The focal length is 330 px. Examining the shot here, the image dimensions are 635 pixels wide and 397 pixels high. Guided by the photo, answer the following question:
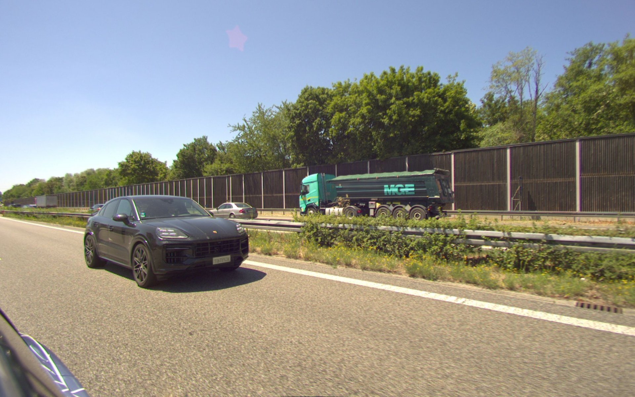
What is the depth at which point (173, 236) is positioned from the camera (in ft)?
28.4

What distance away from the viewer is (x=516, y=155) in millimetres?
23866

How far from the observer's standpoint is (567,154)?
72.1 feet

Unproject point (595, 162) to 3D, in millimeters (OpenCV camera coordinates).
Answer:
(18056, -2160, 21074)

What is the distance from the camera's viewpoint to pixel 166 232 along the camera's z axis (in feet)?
27.5

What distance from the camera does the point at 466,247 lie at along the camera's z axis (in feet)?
23.1

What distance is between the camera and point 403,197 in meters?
21.2

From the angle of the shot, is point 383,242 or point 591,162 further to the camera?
point 591,162

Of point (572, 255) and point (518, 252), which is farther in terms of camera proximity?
point (518, 252)

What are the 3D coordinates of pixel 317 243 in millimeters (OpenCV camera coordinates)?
(139, 1352, 9899)

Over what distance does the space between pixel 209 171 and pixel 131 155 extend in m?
31.3

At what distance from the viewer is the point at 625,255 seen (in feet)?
17.7

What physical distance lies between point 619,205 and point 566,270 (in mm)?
20063

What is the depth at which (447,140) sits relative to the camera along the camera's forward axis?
28.4 metres

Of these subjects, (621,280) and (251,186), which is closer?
(621,280)

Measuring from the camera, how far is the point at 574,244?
589cm

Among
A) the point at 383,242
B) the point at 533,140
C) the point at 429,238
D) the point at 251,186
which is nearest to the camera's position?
the point at 429,238

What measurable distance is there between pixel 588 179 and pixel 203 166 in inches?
1867

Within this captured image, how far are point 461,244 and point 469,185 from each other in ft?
42.2

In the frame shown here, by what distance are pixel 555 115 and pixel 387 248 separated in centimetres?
2790

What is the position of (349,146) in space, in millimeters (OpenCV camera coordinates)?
(3773, -5111, 34176)

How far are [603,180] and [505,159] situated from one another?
5.70 meters

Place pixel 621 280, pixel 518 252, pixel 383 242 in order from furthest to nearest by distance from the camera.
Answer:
pixel 383 242, pixel 518 252, pixel 621 280
